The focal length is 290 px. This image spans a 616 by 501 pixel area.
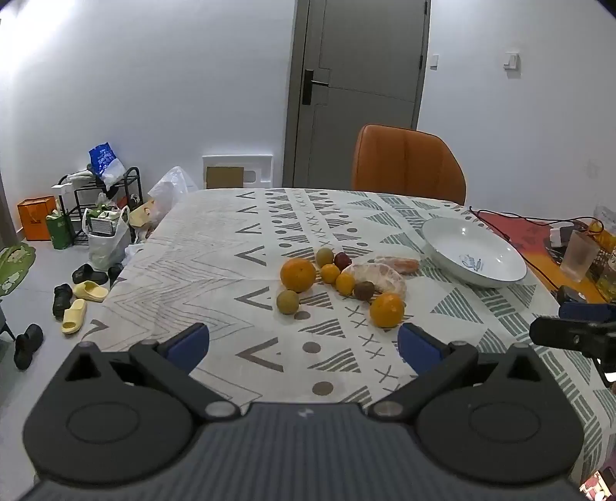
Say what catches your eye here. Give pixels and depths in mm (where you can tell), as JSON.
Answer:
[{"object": "glass", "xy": [580, 256]}, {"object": "patterned tablecloth", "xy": [231, 247], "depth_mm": 412}, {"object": "peeled segment", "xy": [399, 264], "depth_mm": 393}, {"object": "orange chair", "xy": [408, 166], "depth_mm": 942}, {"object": "empty white bowl", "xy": [497, 266], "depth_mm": 429}]

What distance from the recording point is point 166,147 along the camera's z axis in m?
1.612

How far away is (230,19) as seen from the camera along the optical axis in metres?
1.236

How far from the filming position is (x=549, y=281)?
0.420 m

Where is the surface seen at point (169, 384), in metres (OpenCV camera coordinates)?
(-0.036, 0.034, 0.065)

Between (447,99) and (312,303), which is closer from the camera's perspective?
(312,303)

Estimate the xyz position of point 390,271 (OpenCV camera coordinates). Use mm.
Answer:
(114, 18, 371)

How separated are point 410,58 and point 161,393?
6.850 ft

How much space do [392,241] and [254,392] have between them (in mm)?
342

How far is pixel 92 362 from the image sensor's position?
0.068 meters

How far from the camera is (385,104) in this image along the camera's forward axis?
1641 millimetres

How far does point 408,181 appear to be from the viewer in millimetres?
958

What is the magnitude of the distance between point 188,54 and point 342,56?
952mm

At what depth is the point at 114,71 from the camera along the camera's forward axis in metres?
1.257

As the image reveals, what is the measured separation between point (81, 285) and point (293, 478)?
1.743 meters

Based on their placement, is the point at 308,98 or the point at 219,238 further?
the point at 308,98

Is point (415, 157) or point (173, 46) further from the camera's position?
point (173, 46)

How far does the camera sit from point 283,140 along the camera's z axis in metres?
1.707
